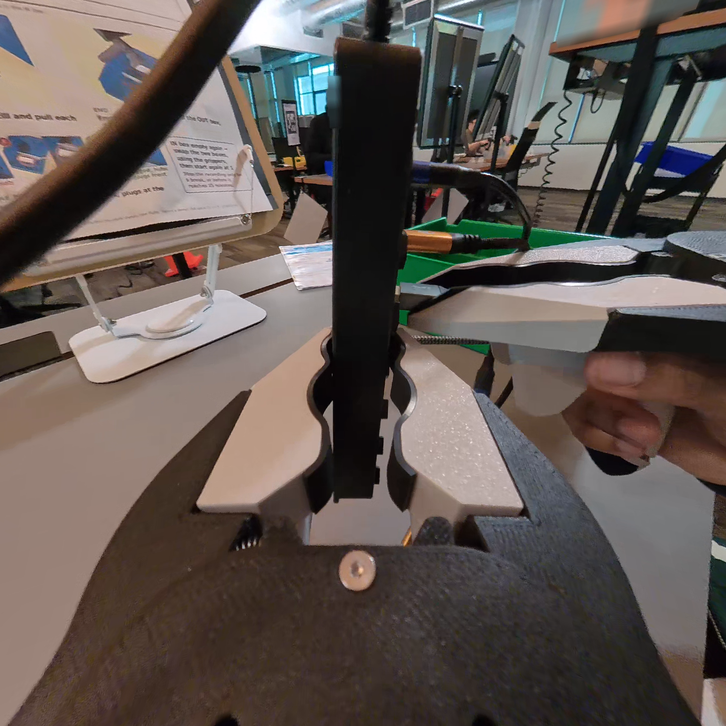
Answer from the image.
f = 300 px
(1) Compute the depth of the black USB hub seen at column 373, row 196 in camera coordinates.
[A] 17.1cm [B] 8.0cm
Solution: B
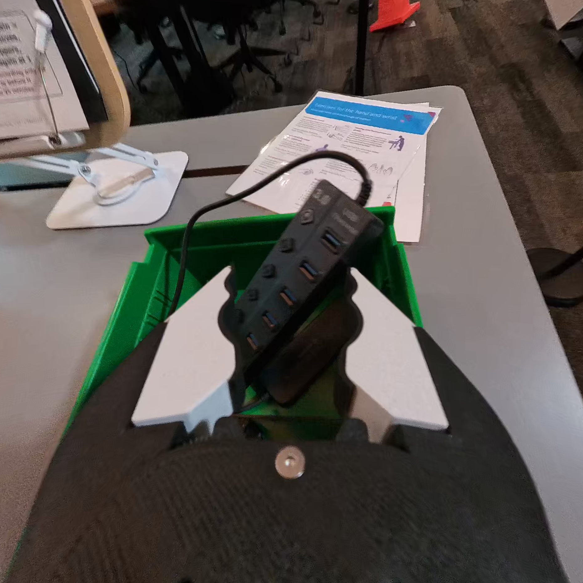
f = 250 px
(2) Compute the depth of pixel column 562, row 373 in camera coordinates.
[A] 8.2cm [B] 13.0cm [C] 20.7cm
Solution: C
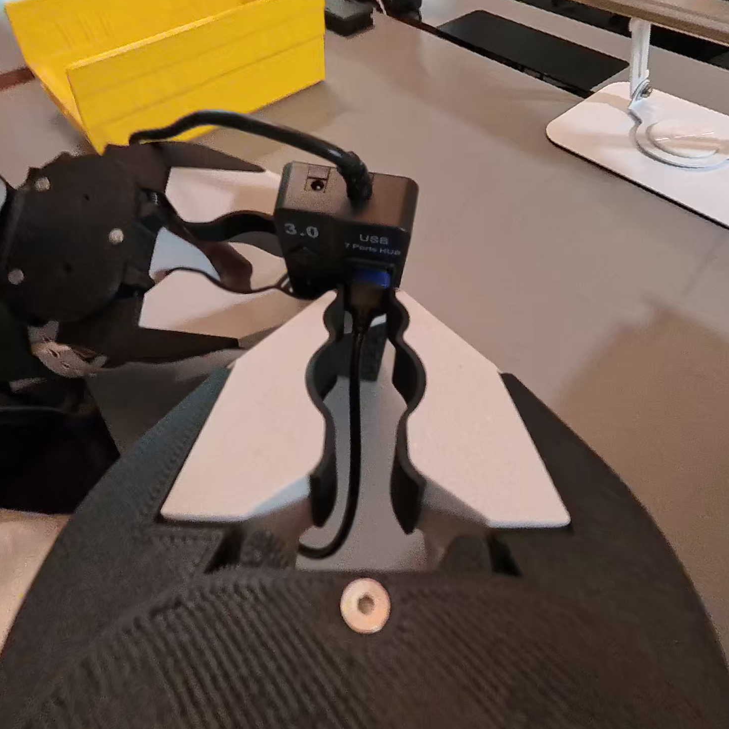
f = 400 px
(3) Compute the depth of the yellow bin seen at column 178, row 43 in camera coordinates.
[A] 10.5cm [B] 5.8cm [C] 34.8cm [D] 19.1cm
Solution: C
